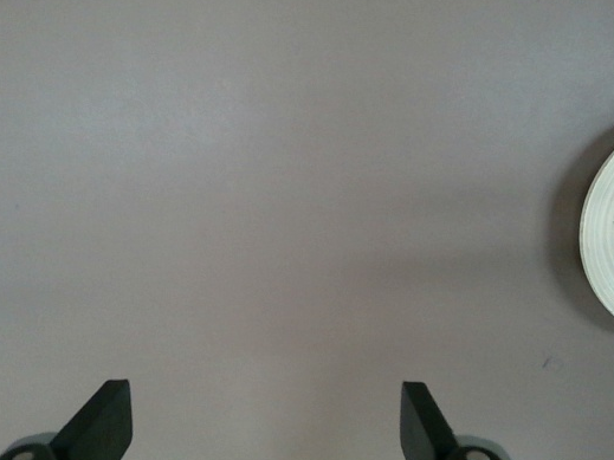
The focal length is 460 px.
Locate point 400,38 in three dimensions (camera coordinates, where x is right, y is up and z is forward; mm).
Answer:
(114, 235, 566)

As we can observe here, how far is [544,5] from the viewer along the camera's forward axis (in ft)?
1.84

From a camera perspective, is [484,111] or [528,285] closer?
[484,111]

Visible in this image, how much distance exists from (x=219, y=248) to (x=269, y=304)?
0.332 ft

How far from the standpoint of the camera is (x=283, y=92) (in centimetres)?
57.6

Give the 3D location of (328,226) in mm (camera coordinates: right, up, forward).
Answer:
(27, 4, 605)

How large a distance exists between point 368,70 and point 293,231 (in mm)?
223

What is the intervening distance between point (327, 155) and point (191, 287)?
25.5 cm

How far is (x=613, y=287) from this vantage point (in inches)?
23.43

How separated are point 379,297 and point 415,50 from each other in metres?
0.32

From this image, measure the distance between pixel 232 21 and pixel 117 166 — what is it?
0.768ft

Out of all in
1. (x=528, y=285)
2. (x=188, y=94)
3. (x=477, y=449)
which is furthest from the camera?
(x=528, y=285)

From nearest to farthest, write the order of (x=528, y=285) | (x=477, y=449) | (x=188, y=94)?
(x=477, y=449) → (x=188, y=94) → (x=528, y=285)

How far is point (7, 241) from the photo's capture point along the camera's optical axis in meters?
0.61

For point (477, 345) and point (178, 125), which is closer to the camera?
point (178, 125)

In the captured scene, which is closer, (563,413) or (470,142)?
(470,142)

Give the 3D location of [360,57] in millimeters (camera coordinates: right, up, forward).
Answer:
(65, 213, 570)

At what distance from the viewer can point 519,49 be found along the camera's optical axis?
56.9 centimetres

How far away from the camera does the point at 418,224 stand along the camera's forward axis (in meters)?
0.60

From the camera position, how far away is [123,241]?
0.61 m

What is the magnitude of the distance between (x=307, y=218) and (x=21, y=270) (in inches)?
15.69

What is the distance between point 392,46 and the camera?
0.57 metres

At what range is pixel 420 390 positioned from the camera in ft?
0.46
